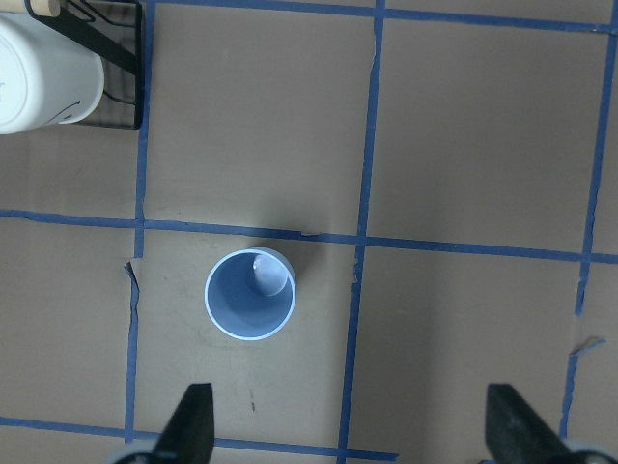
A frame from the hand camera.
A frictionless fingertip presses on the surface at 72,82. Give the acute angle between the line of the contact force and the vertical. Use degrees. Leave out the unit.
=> 89
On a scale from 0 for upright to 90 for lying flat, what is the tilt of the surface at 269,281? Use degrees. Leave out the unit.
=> 88
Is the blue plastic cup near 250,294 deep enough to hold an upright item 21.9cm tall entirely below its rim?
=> no
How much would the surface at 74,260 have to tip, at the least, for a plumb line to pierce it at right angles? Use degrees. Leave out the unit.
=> 0
